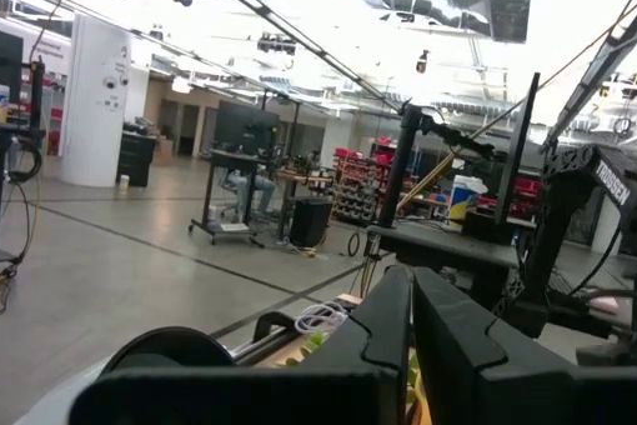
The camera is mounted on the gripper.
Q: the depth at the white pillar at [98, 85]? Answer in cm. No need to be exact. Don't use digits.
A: four hundred eight centimetres
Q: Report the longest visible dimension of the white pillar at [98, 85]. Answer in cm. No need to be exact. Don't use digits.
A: one hundred sixty-five centimetres
